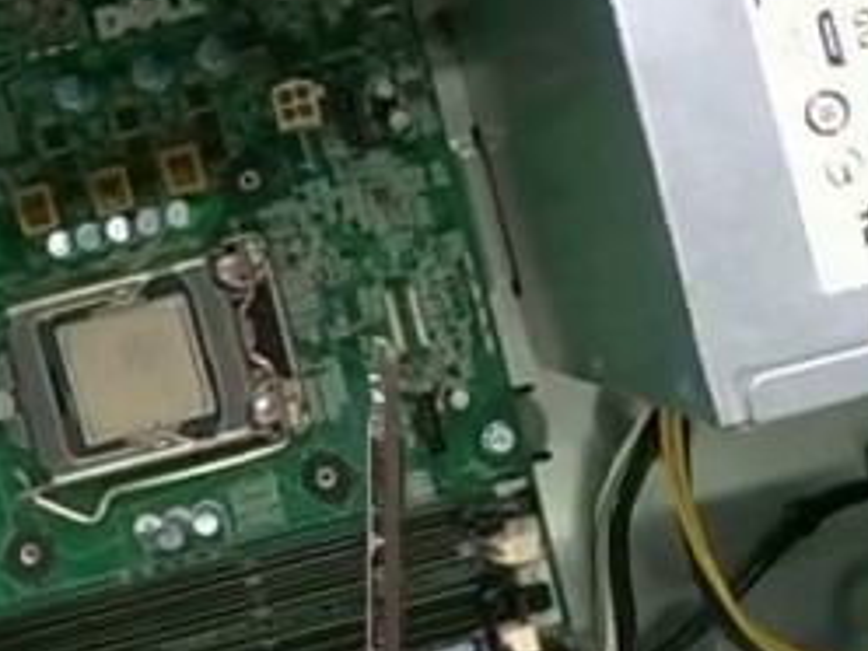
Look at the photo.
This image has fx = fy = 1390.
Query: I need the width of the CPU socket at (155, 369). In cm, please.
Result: About 5 centimetres across.
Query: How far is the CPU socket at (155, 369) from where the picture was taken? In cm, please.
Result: Maybe 33 centimetres.
